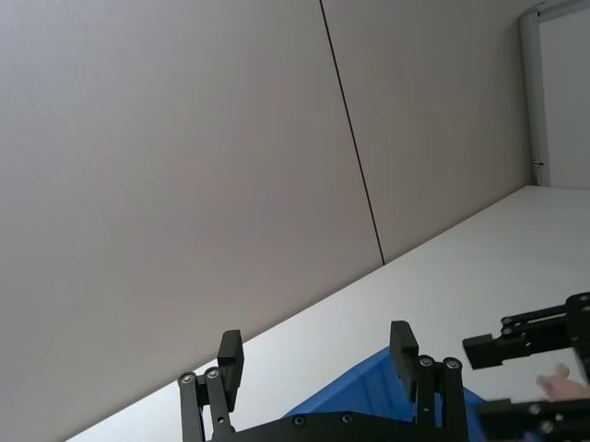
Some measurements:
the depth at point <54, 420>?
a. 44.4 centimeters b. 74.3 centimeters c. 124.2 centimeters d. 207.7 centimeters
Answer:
a
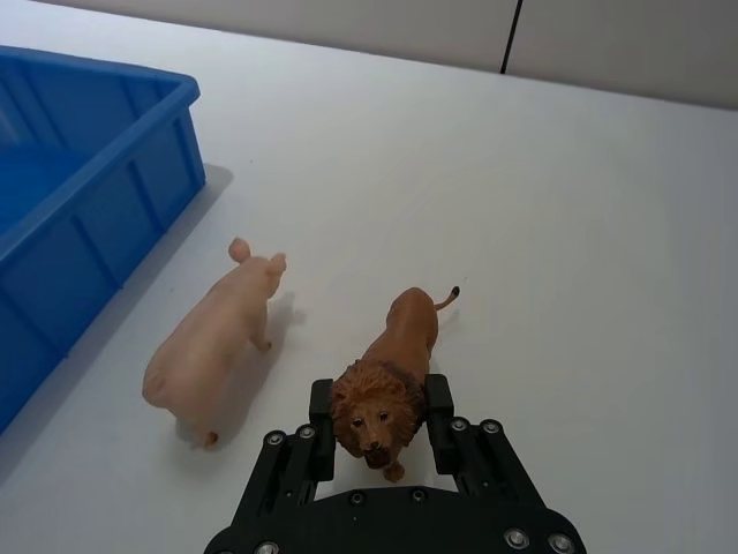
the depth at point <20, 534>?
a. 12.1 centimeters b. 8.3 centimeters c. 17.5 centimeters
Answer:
c
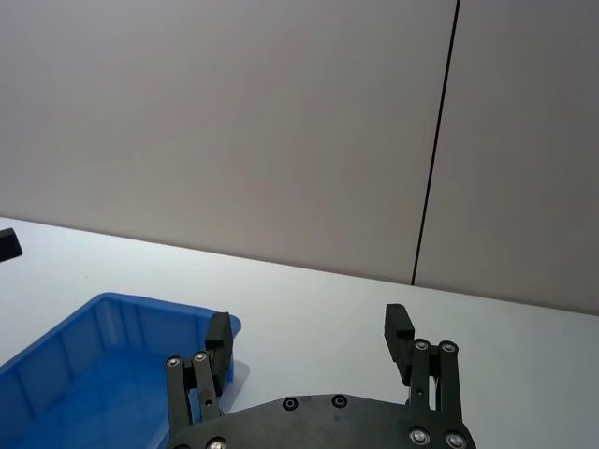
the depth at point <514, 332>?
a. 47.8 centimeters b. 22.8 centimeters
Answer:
a
